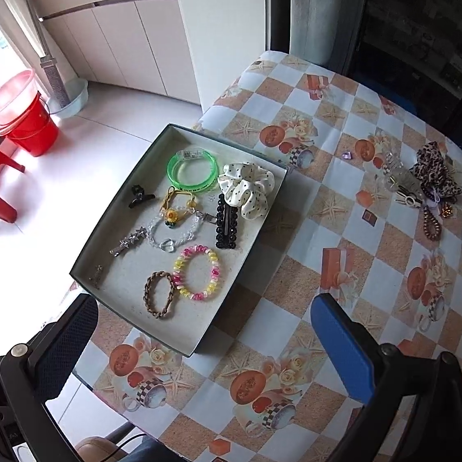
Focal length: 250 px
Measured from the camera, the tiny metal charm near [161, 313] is 13 inches away.
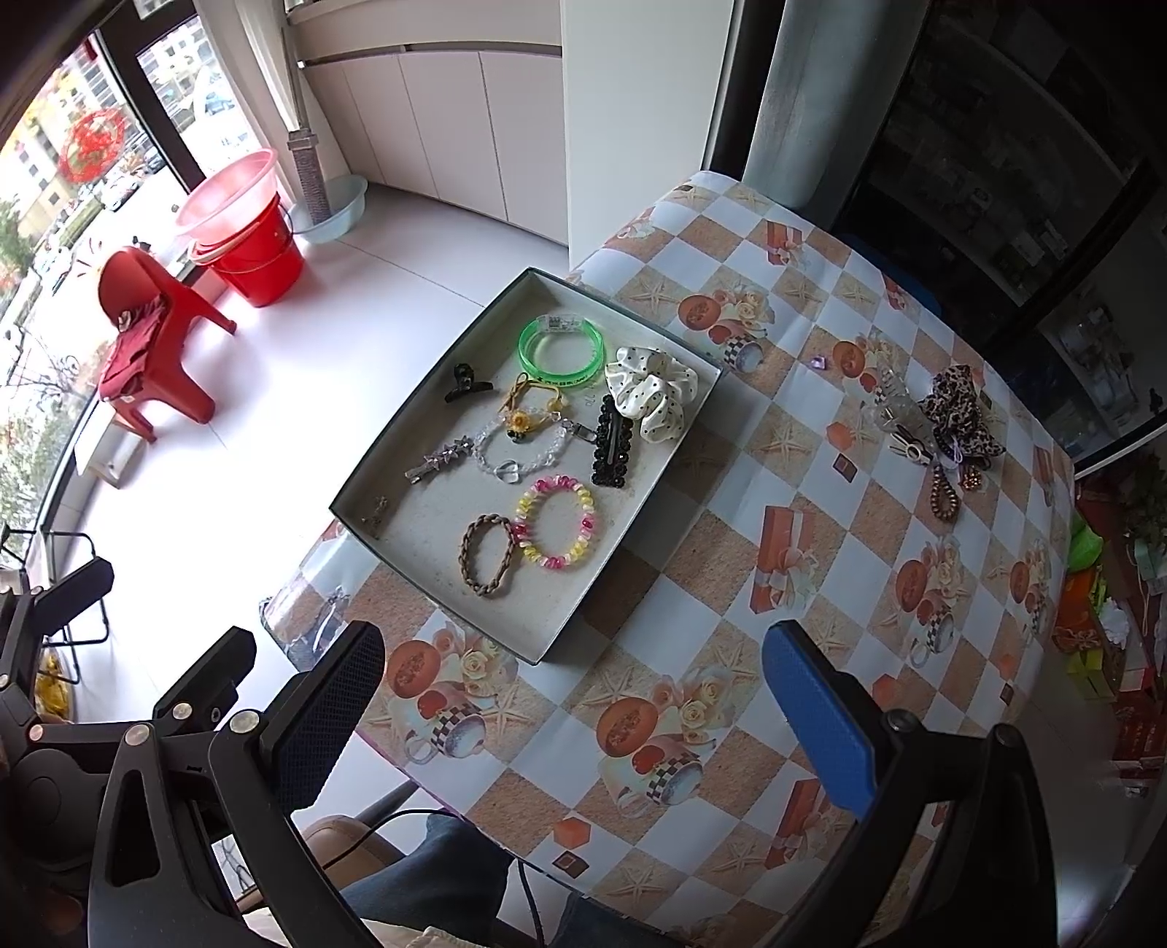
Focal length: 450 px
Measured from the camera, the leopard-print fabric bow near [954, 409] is 14 inches away.
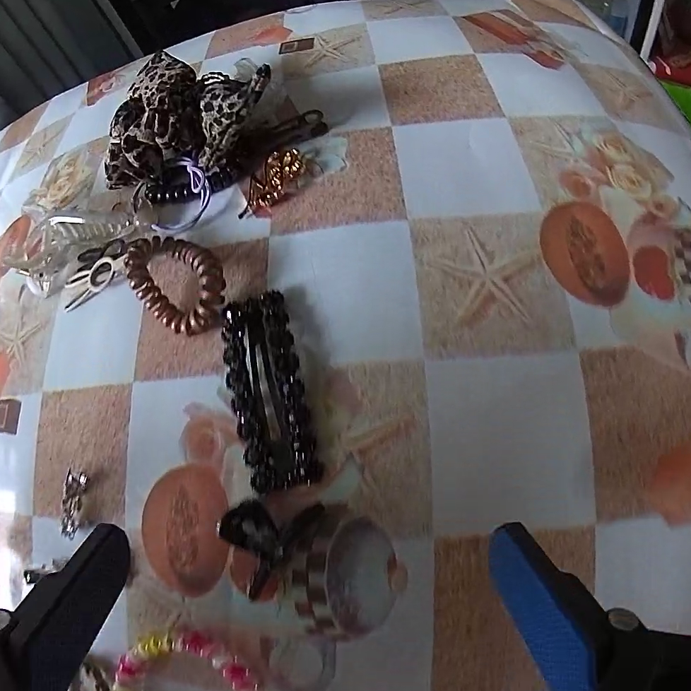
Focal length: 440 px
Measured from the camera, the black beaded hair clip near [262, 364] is 7 inches away.
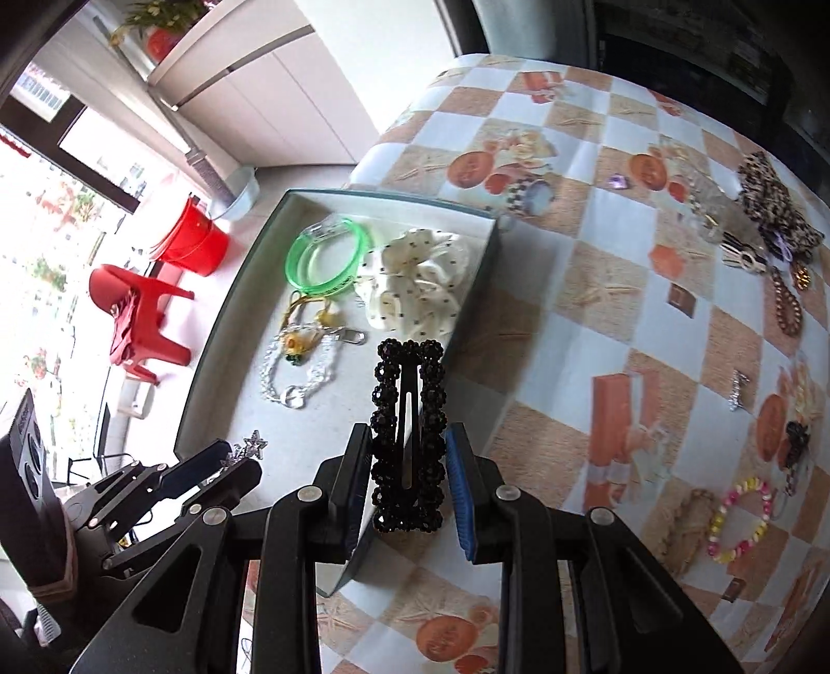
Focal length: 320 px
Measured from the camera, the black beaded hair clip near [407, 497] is 4 inches away.
